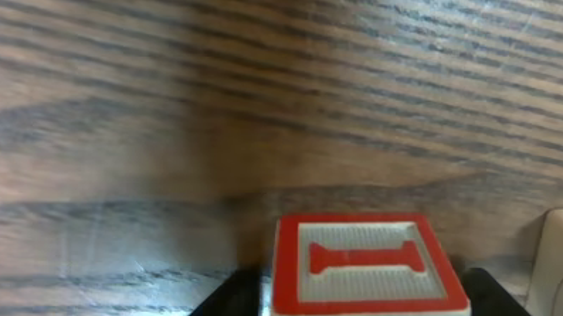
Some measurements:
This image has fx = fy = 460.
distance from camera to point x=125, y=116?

The distance from the camera to point x=125, y=116 is 8.7 centimetres.

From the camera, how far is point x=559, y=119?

The picture puts point x=559, y=119 at a depth of 8.4 centimetres.

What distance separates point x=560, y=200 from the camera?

The estimated depth of point x=560, y=200 from the camera is 9.0 centimetres.

